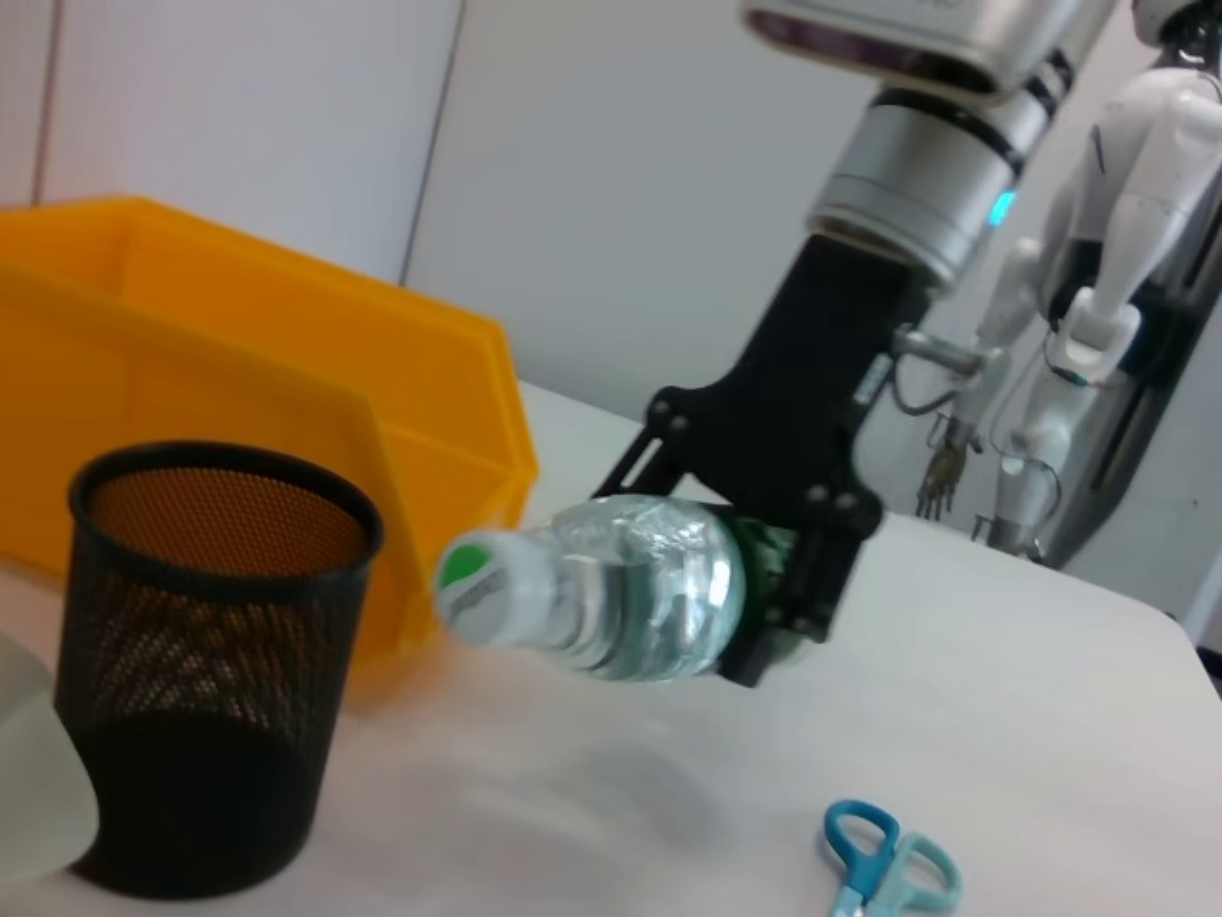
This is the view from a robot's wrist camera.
**Would a ruler show the bottle as wider than 8.4 centimeters? Reply YES or NO.**
NO.

**distance from the yellow trash can at x=251, y=363 to the bottle at x=602, y=585? In centimetres, please.**
14.6

**Which one's nearer, the yellow trash can or the holder?**
holder

